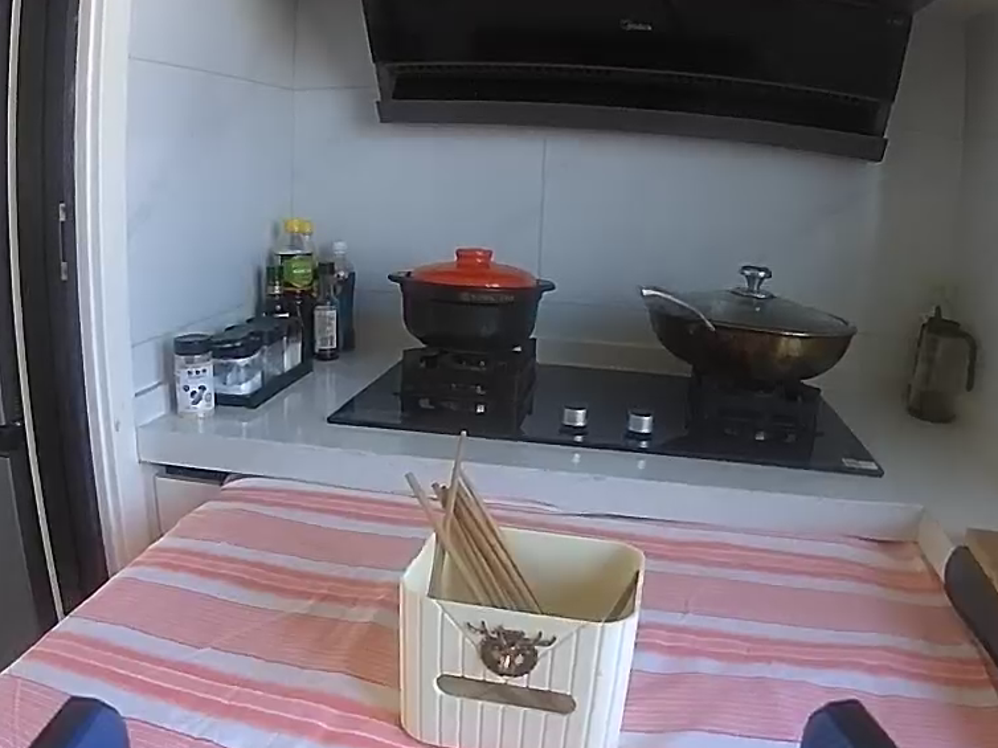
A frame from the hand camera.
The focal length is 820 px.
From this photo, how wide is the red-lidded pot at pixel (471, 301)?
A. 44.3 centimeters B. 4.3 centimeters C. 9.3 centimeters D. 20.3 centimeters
D.
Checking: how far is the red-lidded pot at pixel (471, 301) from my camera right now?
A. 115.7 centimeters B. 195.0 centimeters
A.
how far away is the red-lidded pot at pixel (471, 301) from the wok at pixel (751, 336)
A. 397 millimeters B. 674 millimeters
A.
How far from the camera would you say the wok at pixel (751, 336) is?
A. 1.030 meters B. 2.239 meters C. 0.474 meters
A.
